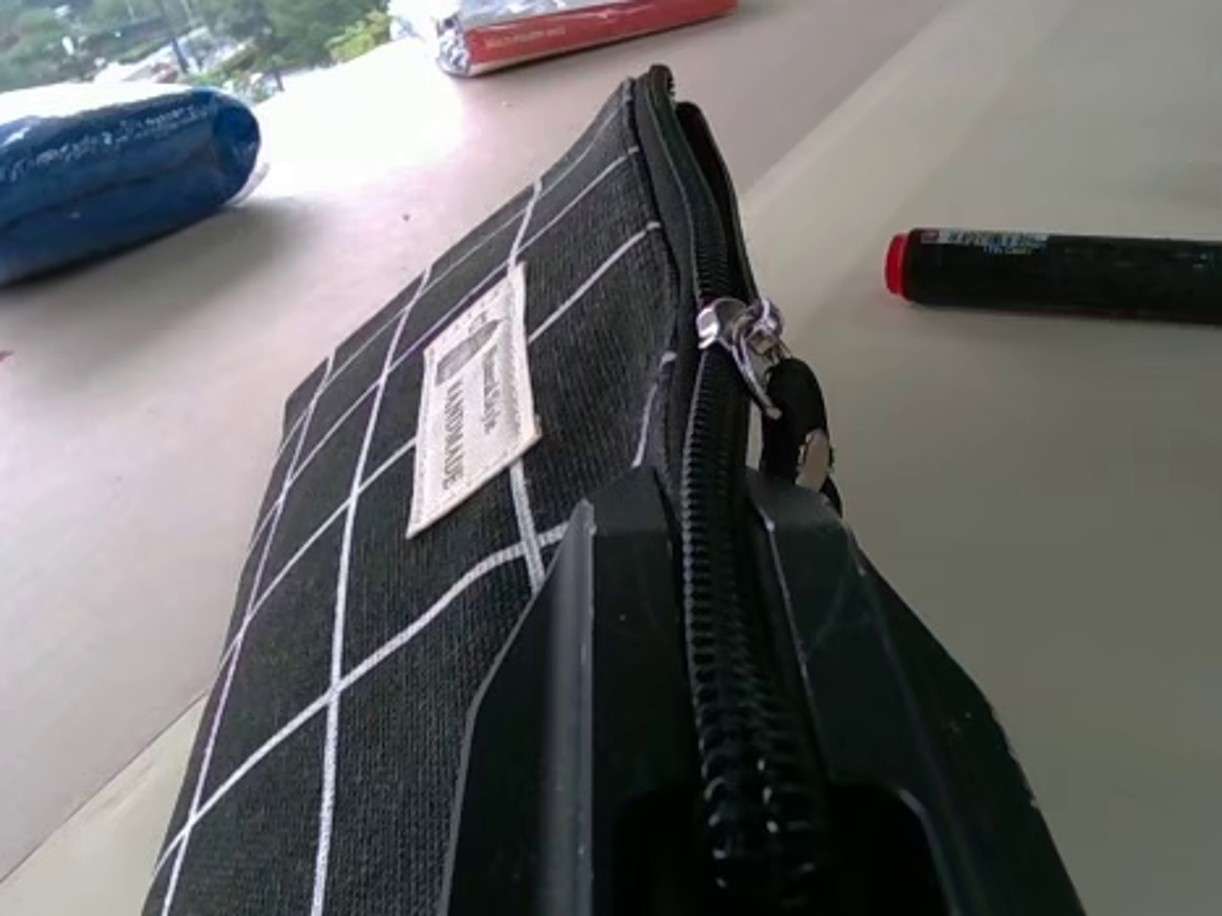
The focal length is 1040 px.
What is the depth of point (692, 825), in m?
0.06
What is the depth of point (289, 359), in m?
0.33
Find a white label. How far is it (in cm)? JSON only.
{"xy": [477, 427], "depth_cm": 16.3}
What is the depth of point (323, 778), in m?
0.13
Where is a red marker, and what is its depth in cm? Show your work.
Location: (1144, 278)
Edge pixels: (1163, 318), (1167, 239)
Size in pixels = sqrt((1167 - 1163)^2 + (318 - 239)^2) = 79 px
True size ≈ 1.8 cm
Distance from the camera = focal length * true size / size in pixels = 1040 * 1.8 / 79 = 23.7 cm
